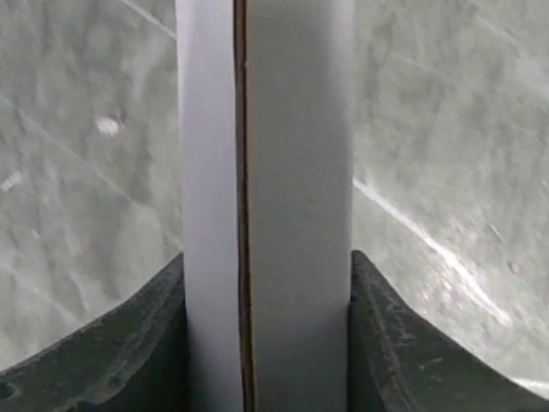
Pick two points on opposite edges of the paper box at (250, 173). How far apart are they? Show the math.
Actual size ≈ 2.5 cm
Edge pixels: (181, 173), (351, 173)
Size in the image = 351 − 181 = 170 px
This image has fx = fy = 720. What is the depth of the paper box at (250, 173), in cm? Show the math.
Depth = focal length × actual size / size in the image = 720 × 2.5 / 170 = 10.6 cm
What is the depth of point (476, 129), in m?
0.192
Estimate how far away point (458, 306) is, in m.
0.200
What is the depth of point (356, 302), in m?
0.111
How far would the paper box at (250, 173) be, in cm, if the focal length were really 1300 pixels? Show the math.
Depth = focal length × actual size / size in the image = 1300 × 2.5 / 170 = 19.1 cm
